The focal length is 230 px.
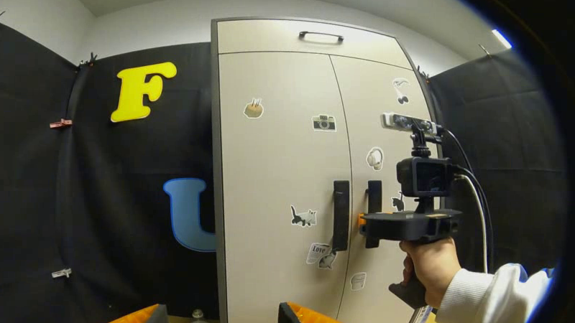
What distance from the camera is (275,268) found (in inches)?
16.30

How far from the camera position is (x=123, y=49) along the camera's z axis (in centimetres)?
83.3

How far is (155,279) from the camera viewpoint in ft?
2.21

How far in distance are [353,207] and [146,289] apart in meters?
0.86

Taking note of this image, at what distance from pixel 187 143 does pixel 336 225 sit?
0.64 meters

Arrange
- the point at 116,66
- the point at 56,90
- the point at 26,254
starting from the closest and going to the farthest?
the point at 26,254 → the point at 56,90 → the point at 116,66

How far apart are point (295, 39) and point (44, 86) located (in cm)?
97.7

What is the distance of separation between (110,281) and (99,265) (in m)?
0.09

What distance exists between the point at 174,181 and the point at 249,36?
2.013 ft

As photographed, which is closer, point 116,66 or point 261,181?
point 261,181

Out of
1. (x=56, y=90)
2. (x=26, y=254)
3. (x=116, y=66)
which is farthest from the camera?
(x=116, y=66)

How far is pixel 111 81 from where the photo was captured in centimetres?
76.5

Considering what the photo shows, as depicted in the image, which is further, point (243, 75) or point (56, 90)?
point (56, 90)

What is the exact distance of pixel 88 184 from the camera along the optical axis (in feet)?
2.15

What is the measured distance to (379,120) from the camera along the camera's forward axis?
0.48 m

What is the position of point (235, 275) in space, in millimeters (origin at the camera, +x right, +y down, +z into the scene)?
(-94, 260, 399)

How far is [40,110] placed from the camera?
0.49 metres

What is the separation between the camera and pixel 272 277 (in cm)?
41.0

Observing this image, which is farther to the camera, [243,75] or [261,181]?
[243,75]

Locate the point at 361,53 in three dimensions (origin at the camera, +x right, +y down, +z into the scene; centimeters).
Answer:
(21.3, -32.0, 52.0)

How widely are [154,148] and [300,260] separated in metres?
0.69

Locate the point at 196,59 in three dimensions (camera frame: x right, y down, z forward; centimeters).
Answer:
(-35.9, -54.2, 88.9)

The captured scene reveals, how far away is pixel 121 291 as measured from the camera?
2.027 ft
